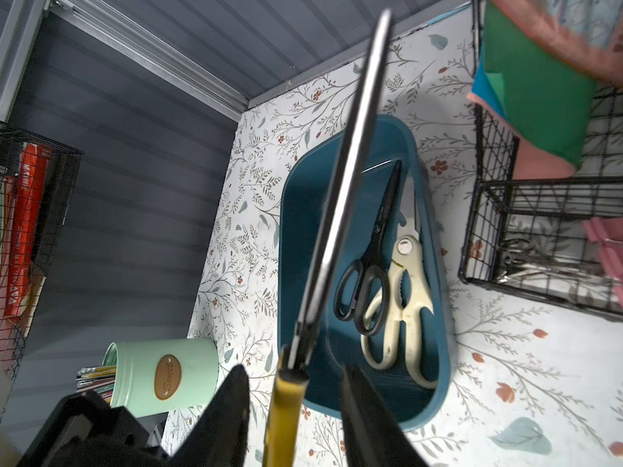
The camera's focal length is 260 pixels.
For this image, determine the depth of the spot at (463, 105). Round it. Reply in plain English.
It's roughly 0.26 m from the lens.
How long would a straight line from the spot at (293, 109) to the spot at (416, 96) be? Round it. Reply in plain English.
Roughly 0.23 m in a straight line.
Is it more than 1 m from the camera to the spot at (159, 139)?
no
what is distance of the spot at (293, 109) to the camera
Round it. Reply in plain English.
About 0.46 m.
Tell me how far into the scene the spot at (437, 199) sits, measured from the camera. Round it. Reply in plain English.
Roughly 0.26 m.
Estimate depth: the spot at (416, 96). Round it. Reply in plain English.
That's 0.30 m.
